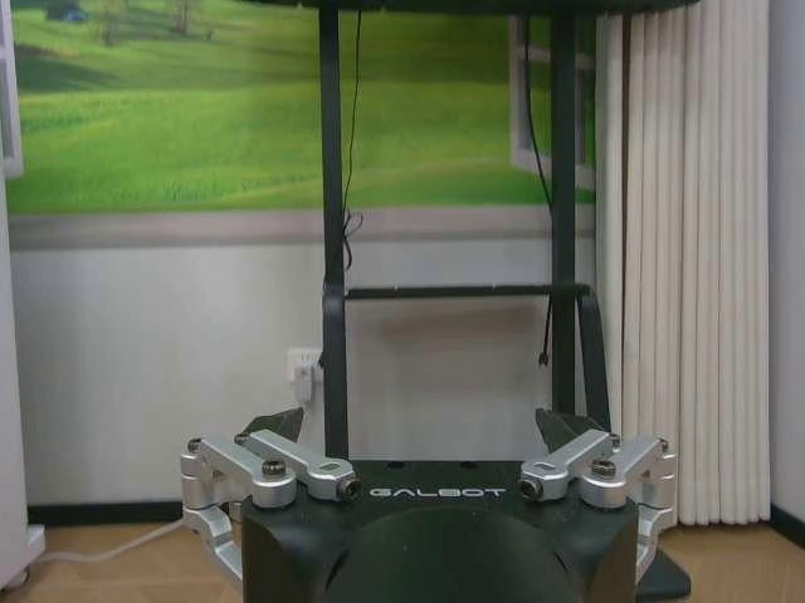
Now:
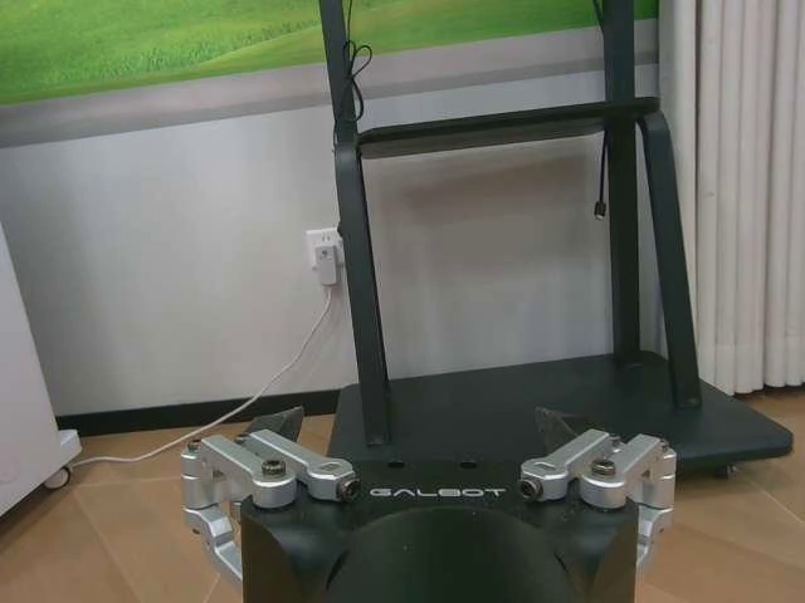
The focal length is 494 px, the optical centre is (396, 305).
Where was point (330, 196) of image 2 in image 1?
[313, 321]
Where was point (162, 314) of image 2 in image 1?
[143, 413]
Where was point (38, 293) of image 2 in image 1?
[25, 384]
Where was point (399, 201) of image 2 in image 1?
[373, 331]
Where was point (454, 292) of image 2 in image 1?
[416, 414]
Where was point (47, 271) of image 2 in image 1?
[38, 364]
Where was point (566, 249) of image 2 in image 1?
[515, 384]
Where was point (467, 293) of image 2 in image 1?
[427, 416]
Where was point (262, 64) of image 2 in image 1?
[266, 206]
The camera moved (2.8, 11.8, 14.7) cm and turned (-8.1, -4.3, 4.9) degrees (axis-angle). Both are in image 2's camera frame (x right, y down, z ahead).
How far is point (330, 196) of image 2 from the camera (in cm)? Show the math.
Match in image 1: (313, 321)
Lens distortion: small
Corrected for the turn = (313, 321) rotated by (8.1, 4.3, -4.9) degrees = (349, 257)
Shift in y = 257 - 196 = 61 px
Pixels from centre = 257 - 305 = -48 px
Depth = (focal length * move down - pixels from centre * move ahead) / shift = (494 * 11.8 - (-48) * 14.7) / 61 = (5829.2 - (-705.6)) / 61 = 6534.8 / 61 = 107.1 cm
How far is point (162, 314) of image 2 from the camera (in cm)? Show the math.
Match in image 1: (143, 413)
Lens distortion: small
Corrected for the turn = (143, 413) rotated by (8.1, 4.3, -4.9) degrees = (200, 358)
Shift in y = 358 - 314 = 44 px
Pixels from centre = 358 - 305 = 53 px
Depth = (focal length * move down - pixels from centre * move ahead) / shift = (494 * 11.8 - 53 * 14.7) / 44 = (5829.2 - 779.1) / 44 = 5050.1 / 44 = 114.8 cm
